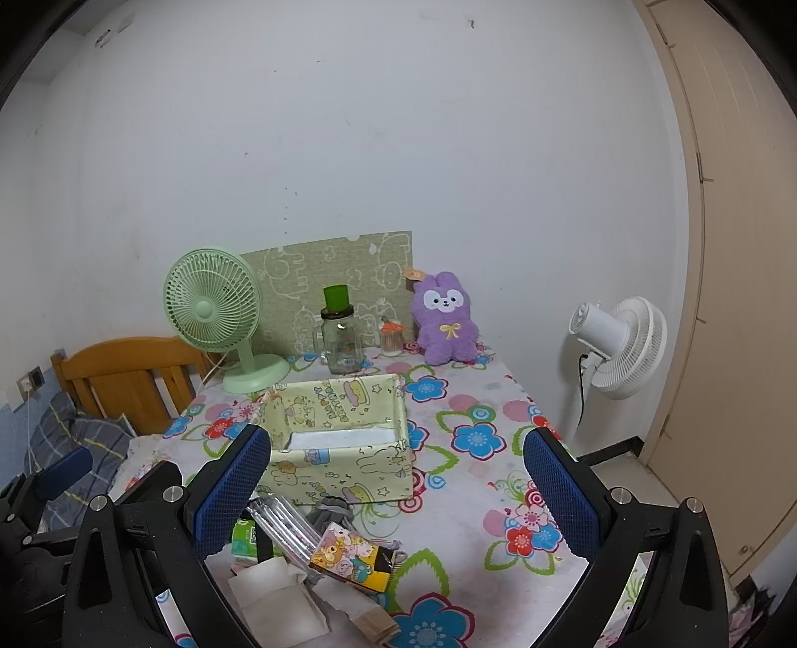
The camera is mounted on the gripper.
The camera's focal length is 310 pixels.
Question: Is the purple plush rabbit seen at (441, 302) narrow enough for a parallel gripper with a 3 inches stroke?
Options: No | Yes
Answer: No

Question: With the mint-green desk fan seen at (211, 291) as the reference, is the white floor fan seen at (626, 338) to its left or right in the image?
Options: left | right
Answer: right

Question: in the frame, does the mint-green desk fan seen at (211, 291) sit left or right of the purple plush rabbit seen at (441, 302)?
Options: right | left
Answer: left

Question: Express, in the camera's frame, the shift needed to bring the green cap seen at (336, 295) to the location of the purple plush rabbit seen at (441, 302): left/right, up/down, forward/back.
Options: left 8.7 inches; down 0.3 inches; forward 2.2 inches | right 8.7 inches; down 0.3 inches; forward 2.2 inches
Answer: right 8.7 inches; down 0.3 inches; forward 2.2 inches

